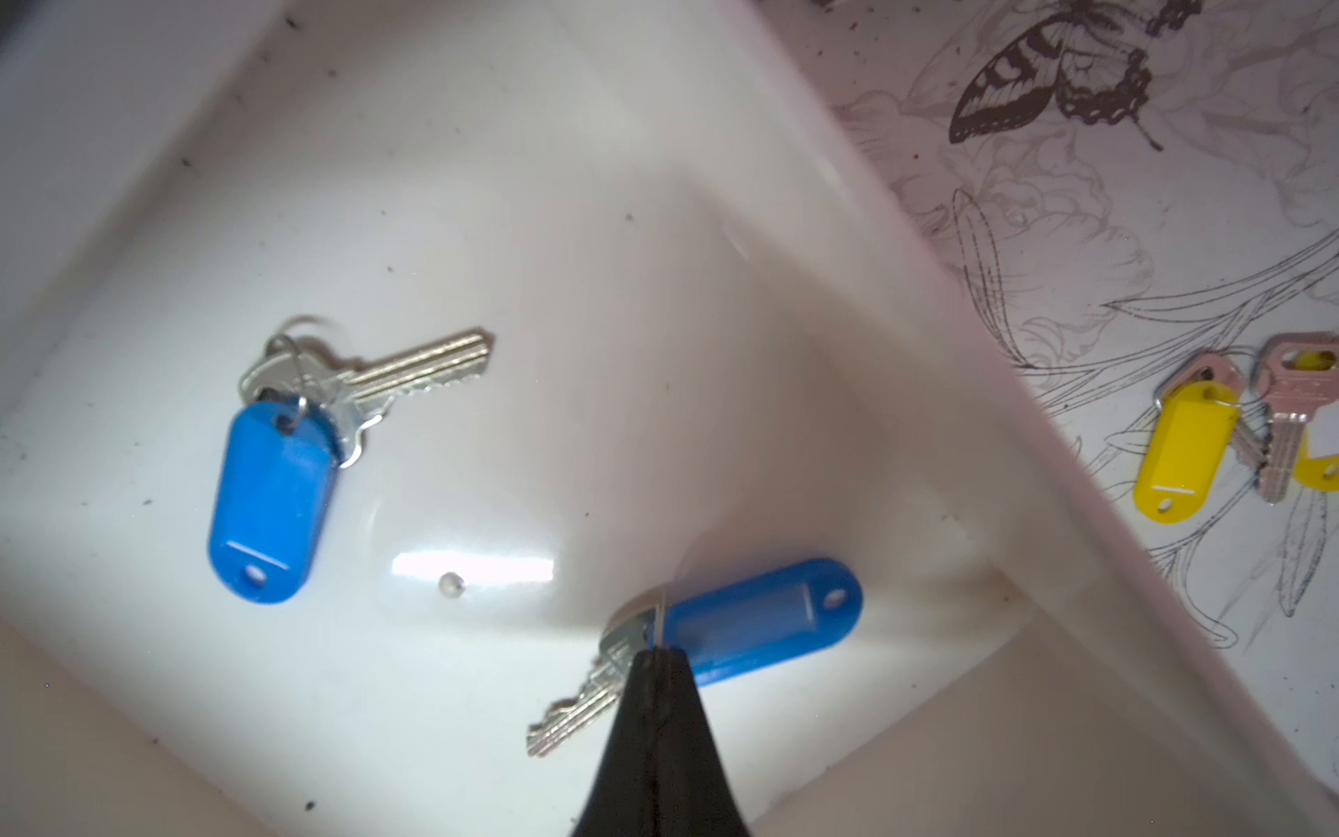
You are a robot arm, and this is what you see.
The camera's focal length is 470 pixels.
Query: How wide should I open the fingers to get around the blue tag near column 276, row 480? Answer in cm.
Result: Approximately 2 cm.
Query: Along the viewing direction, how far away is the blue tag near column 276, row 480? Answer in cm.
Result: Approximately 10 cm.
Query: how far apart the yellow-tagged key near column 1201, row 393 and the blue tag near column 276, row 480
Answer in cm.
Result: Approximately 28 cm.
